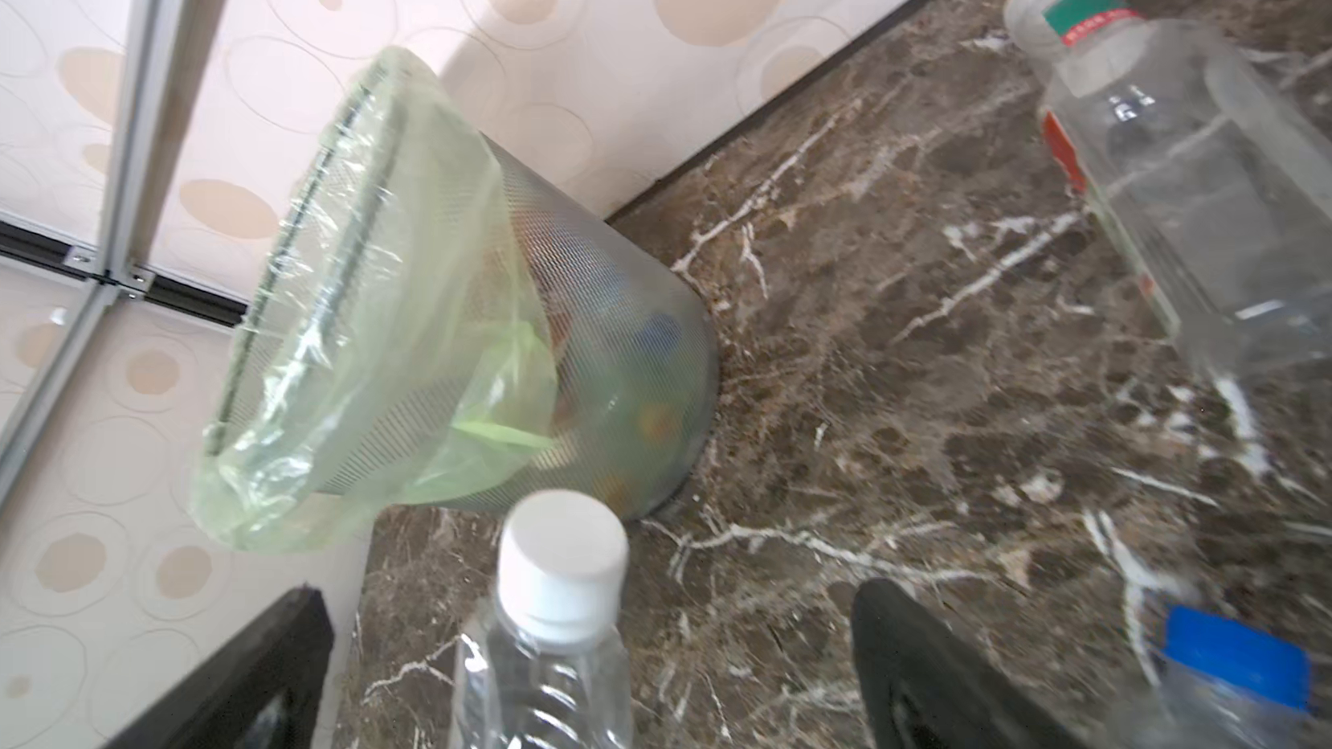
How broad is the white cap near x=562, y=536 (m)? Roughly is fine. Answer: 0.03 m
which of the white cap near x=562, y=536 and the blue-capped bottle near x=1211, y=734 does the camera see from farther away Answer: the blue-capped bottle
